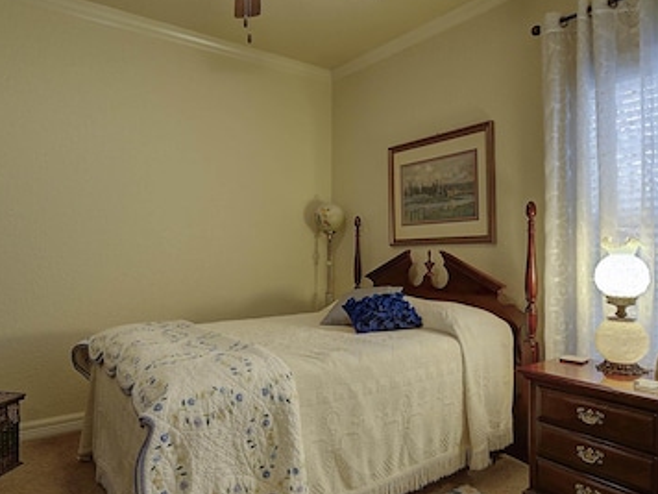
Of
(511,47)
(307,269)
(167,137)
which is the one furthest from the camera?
(307,269)

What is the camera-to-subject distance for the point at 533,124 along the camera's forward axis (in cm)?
269

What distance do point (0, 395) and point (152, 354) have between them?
4.40ft

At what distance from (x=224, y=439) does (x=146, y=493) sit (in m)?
0.28

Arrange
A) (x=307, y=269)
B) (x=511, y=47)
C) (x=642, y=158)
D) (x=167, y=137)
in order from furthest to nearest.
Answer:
1. (x=307, y=269)
2. (x=167, y=137)
3. (x=511, y=47)
4. (x=642, y=158)

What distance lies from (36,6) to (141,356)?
8.05 feet

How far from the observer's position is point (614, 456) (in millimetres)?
1761

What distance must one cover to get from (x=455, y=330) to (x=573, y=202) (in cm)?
90

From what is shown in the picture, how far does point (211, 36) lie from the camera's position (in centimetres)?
346

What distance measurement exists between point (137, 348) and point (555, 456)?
182 cm

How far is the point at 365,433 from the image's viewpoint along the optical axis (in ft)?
6.34

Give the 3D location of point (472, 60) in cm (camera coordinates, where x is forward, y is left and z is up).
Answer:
(303, -94, 123)

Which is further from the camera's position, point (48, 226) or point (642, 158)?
point (48, 226)

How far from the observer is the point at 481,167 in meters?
2.96

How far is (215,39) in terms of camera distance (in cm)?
350

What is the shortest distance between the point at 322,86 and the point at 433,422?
10.2 feet

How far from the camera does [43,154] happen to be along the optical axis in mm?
2886

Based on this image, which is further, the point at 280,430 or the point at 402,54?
the point at 402,54

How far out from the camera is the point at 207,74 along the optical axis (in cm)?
351

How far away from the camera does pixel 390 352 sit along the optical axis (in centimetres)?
211

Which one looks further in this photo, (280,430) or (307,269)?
(307,269)

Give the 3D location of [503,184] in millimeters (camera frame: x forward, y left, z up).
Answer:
(2851, -1086, 389)

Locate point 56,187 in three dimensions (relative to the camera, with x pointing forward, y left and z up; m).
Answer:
(2.92, 1.74, 0.38)
